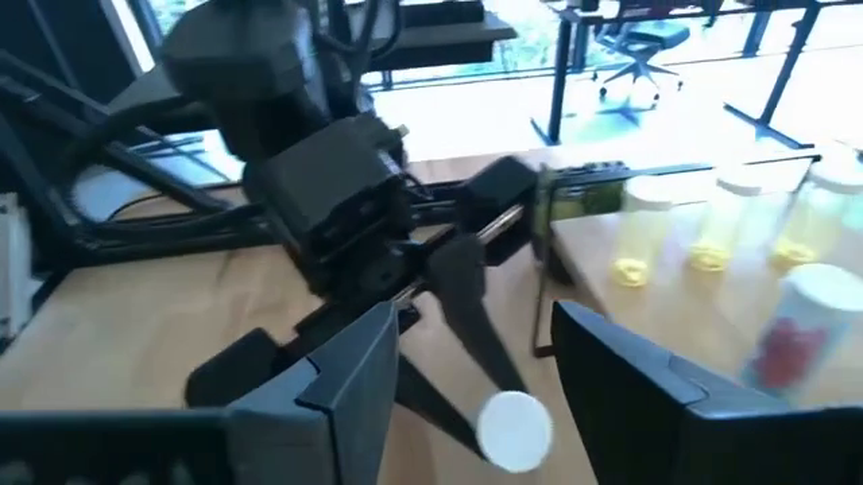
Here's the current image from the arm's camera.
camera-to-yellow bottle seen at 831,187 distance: 9.1 inches.
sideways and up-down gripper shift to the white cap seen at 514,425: 0.6 inches right, then 2.3 inches down.
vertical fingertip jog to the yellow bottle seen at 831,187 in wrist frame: 0.1 inches up.
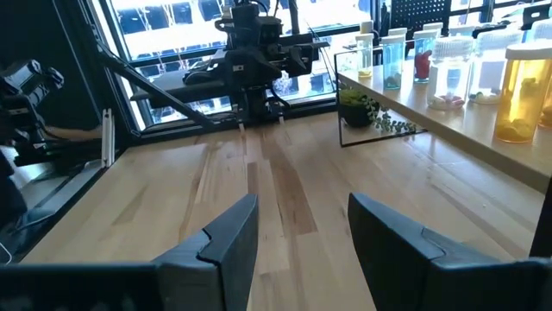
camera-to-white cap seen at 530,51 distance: 6.5 inches.
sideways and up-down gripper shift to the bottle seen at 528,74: 5.6 inches right, then 1.7 inches up.
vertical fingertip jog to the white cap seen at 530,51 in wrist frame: 2.2 inches up.
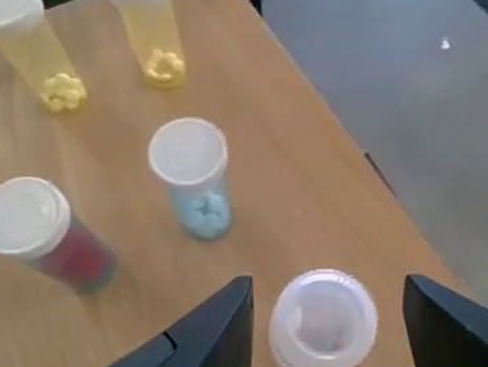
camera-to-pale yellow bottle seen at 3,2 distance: 6.5 inches.
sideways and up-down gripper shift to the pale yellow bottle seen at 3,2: 4.8 inches left, then 3.0 inches up.
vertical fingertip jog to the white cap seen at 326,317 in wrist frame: 0.8 inches down.
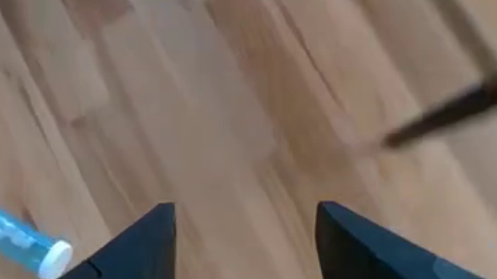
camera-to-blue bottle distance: 11.2 inches.
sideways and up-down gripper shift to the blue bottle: 4.7 inches left, then 4.3 inches down.
